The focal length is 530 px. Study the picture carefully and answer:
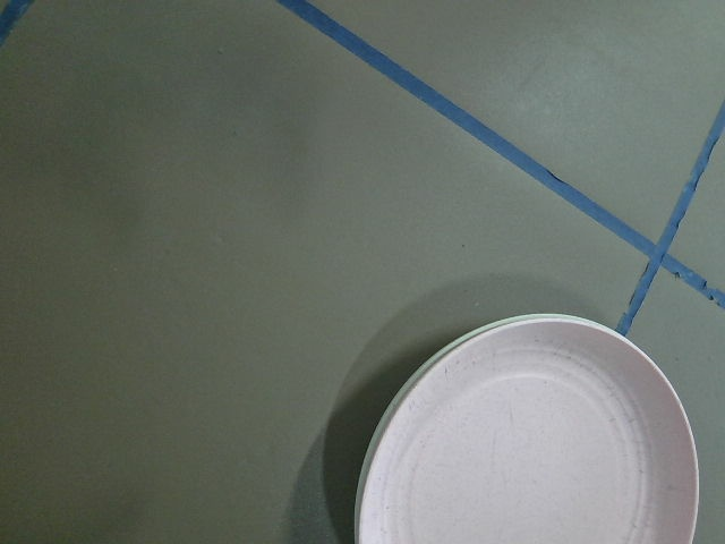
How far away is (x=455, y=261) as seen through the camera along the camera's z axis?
327 mm

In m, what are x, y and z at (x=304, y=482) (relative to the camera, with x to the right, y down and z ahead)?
(-0.034, 0.121, 0.309)

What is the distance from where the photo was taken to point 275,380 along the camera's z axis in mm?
302

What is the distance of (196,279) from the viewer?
289mm

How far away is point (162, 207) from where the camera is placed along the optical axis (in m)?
0.284

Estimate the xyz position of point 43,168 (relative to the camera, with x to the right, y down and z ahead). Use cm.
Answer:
(-16.4, -5.5, 27.0)

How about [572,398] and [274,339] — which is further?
[572,398]

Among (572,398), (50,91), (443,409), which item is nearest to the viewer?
(50,91)

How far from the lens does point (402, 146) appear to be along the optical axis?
1.033ft

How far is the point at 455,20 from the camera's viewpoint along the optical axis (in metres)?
0.320

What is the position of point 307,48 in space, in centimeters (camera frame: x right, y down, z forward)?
(-3.1, -12.9, 29.9)

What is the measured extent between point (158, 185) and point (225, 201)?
36 mm

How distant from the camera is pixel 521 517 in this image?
1.091 feet

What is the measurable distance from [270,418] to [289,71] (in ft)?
0.647

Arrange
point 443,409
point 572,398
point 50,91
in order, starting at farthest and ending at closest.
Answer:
point 572,398 > point 443,409 > point 50,91

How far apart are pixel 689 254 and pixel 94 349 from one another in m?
0.388

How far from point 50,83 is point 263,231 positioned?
131mm

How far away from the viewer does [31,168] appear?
0.268 m

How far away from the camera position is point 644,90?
35.5cm

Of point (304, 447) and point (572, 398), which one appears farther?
point (572, 398)

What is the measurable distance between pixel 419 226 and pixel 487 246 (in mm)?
47

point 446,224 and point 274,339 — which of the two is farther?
point 446,224

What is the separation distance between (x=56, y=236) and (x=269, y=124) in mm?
126
